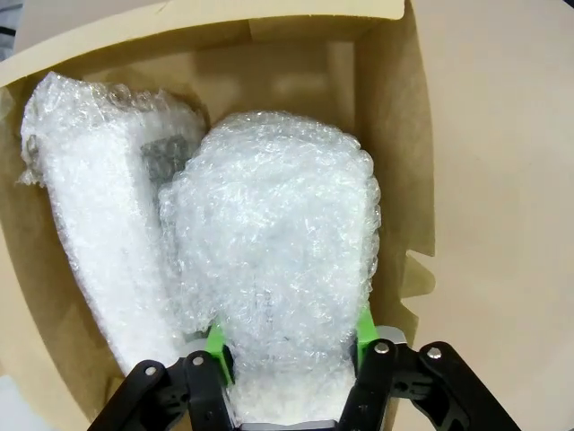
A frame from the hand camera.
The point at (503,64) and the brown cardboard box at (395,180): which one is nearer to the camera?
brown cardboard box at (395,180)

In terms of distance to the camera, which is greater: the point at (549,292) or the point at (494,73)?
point at (549,292)

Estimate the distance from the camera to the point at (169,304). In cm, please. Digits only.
12.0

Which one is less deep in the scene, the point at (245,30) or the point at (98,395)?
point at (245,30)

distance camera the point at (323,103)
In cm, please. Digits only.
18.6

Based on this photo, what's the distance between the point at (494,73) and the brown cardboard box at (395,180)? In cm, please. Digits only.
13.6

